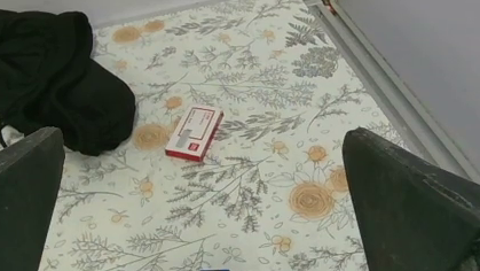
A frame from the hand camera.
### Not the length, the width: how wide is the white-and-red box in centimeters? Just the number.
4.1

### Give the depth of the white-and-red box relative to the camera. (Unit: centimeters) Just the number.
50.9

